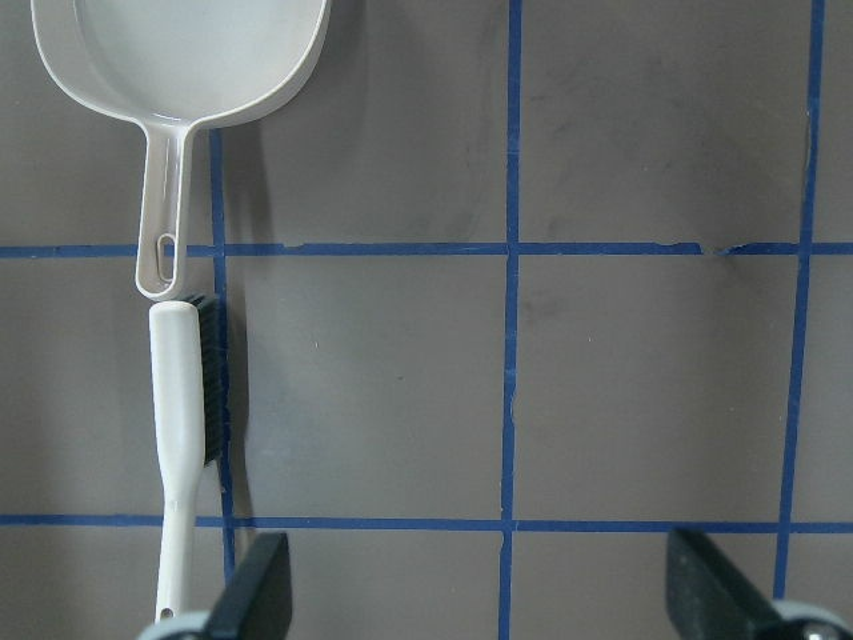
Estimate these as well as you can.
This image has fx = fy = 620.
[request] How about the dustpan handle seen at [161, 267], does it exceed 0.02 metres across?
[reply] Yes.
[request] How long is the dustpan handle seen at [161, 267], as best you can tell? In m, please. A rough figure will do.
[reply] 0.13 metres.
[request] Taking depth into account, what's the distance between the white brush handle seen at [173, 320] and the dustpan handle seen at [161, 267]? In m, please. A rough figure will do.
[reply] 0.05 metres.
